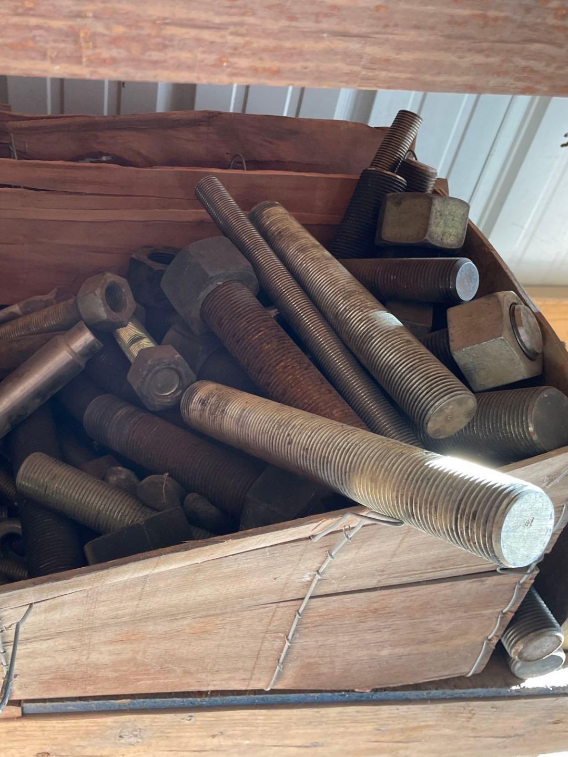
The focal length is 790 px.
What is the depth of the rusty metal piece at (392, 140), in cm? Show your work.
Edge pixels: (413, 112), (383, 170)
True size ≈ 4.7 cm
Size in the image = √((413 - 383)² + (170 - 112)²) = 65 px
Depth = focal length × true size / size in the image = 790 × 4.7 / 65 = 57.1 cm
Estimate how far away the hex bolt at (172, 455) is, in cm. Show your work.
Edge pixels: (88, 403), (250, 490)
True size ≈ 10.7 cm
Size in the image = √((250 - 88)² + (490 - 403)²) = 184 px
Depth = focal length × true size / size in the image = 790 × 10.7 / 184 = 45.9 cm
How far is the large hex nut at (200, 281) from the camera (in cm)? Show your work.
Edge pixels: (172, 305), (245, 257)
True size ≈ 5.4 cm
Size in the image = √((245 - 172)² + (305 - 257)²) = 87 px
Depth = focal length × true size / size in the image = 790 × 5.4 / 87 = 49.0 cm
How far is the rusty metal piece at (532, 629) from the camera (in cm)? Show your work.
Edge pixels: (524, 596), (560, 648)
True size ≈ 3.5 cm
Size in the image = √((560 - 524)² + (648 - 596)²) = 63 px
Depth = focal length × true size / size in the image = 790 × 3.5 / 63 = 43.9 cm
